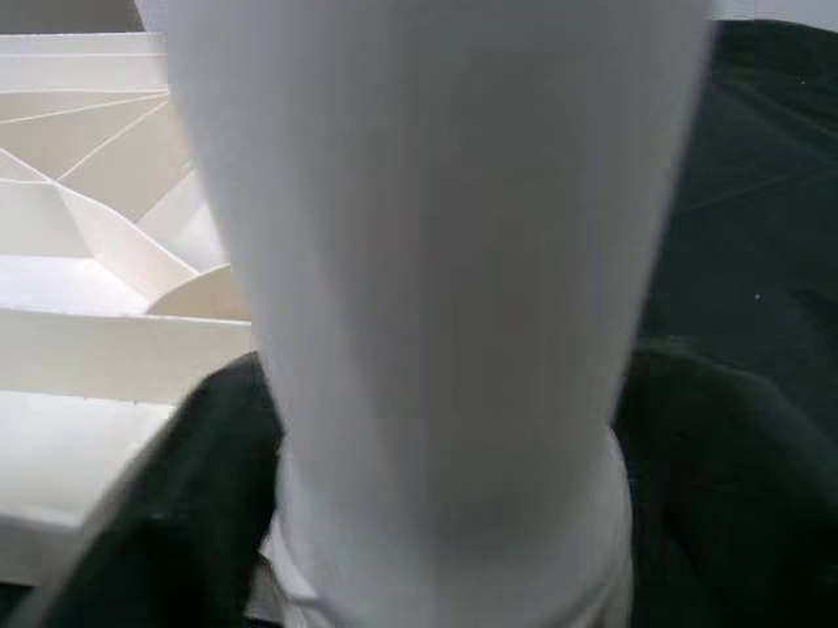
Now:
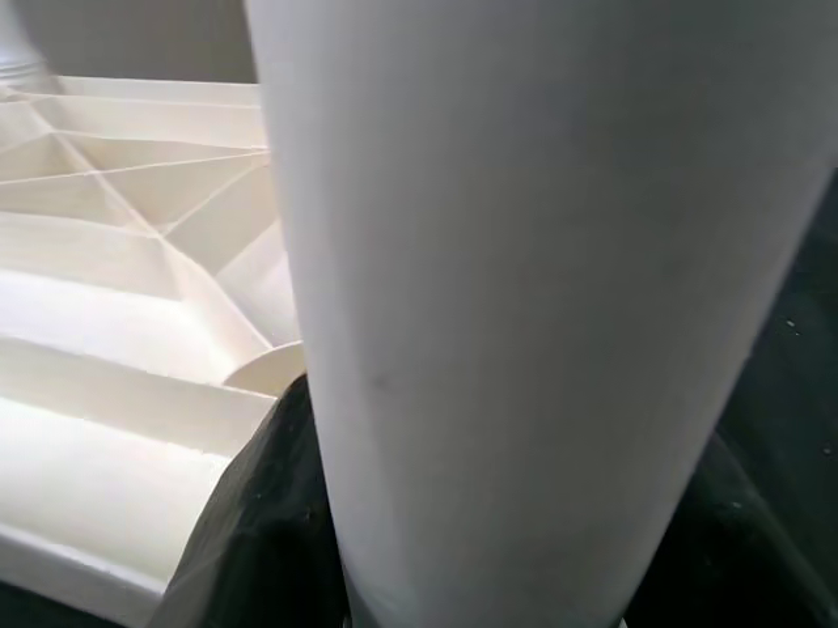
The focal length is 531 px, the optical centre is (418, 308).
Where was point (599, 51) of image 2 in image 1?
out of view
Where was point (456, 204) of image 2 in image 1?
out of view
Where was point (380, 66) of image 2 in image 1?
out of view
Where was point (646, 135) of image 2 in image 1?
out of view
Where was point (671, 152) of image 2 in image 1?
out of view
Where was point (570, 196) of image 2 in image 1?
out of view
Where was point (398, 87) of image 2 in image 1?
out of view
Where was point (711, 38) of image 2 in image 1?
out of view
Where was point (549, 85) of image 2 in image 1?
out of view
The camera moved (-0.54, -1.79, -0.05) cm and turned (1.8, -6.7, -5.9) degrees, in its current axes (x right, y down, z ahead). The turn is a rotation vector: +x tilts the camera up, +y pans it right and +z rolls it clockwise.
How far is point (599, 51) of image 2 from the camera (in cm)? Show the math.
In image 1: out of view, so can't triangulate
Depth by eye ≈ 3.8 cm
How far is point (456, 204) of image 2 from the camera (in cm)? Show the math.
In image 1: out of view, so can't triangulate
Depth by eye ≈ 4.4 cm
